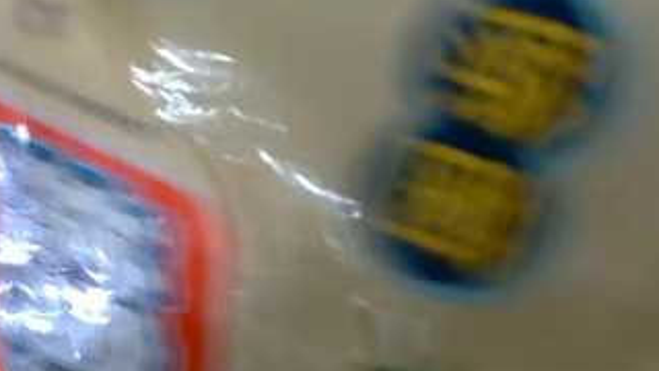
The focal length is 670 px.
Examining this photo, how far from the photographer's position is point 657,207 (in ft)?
0.246

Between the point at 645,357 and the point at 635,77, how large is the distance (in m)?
0.032

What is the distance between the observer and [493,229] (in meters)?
0.081

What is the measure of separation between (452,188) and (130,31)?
50 mm

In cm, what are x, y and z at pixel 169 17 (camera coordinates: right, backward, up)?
(-2.2, -9.1, 2.3)

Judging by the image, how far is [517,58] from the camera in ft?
0.247

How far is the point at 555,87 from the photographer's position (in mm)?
75

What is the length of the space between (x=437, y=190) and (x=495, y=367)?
0.077 feet

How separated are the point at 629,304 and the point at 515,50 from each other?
1.20 inches

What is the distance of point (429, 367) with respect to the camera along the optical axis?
0.089 meters

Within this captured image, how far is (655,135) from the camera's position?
2.88 inches

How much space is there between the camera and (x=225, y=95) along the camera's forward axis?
0.297 feet

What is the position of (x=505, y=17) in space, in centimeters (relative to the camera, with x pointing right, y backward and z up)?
(1.8, -7.5, 1.8)

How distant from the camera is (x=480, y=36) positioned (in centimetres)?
7.6

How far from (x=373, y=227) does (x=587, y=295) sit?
25mm

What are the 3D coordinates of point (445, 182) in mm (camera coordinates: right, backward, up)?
(13, -82, 0)

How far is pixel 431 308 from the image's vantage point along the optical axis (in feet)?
0.284

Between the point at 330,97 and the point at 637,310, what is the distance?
42 millimetres
